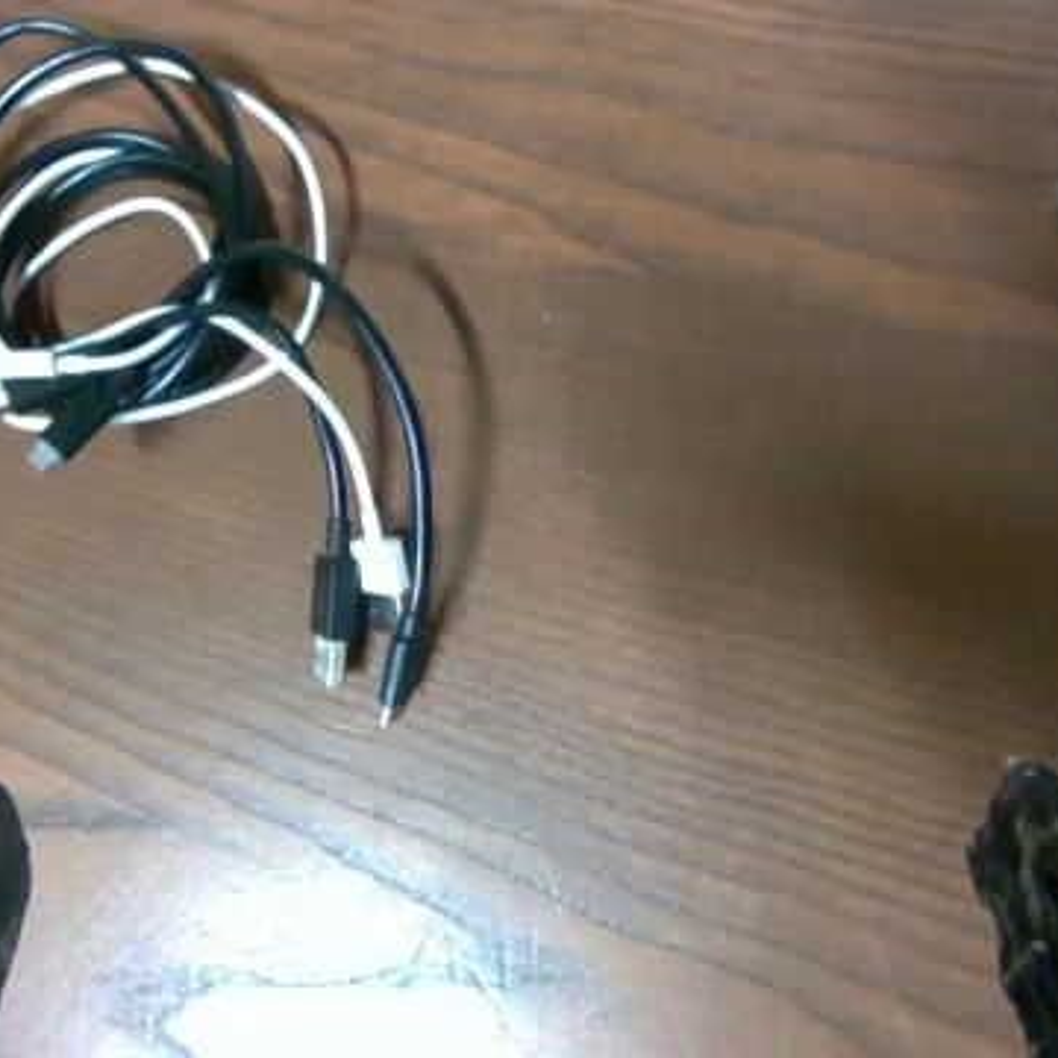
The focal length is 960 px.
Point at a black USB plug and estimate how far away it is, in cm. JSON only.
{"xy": [336, 571], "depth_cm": 24.3}
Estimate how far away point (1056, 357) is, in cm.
23.7
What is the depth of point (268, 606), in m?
0.257
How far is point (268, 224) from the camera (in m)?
0.276
